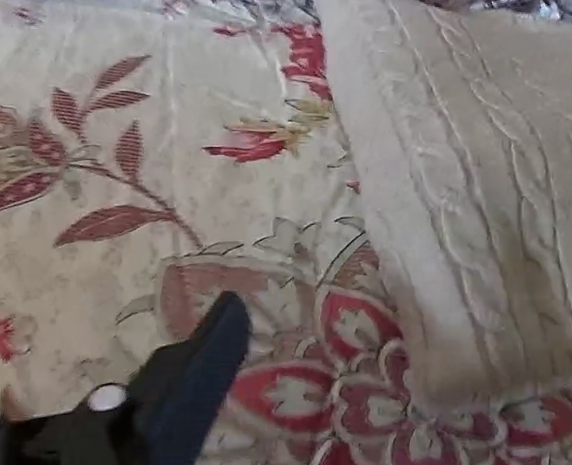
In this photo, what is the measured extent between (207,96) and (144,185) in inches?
2.43

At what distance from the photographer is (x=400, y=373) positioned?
15.0cm

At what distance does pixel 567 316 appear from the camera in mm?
125

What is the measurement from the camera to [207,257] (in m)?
0.175

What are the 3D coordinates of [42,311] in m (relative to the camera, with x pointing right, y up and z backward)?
(-0.087, -0.029, -0.155)

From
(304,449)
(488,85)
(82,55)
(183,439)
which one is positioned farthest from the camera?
(82,55)

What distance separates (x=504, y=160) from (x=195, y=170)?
12.2 cm

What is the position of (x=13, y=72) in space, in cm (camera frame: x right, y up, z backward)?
(-15.8, 7.8, -23.1)

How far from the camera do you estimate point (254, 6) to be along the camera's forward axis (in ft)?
0.914

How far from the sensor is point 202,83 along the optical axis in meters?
0.234

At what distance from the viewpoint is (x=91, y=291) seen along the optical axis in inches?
6.39

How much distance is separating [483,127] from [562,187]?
33 mm

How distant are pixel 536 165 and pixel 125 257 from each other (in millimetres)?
145

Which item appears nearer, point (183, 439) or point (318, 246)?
point (183, 439)

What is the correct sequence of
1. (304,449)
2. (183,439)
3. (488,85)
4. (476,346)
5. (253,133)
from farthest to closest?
1. (253,133)
2. (488,85)
3. (304,449)
4. (476,346)
5. (183,439)

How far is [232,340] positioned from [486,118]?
106mm

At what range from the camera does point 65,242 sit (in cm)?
17.3

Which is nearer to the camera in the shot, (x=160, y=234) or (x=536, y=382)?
(x=536, y=382)

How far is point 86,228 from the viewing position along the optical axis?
17.8 cm

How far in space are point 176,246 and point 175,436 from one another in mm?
106

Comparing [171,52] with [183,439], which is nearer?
[183,439]

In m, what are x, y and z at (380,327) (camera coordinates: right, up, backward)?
(0.030, -0.032, -0.160)

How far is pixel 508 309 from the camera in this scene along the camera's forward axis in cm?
12.0
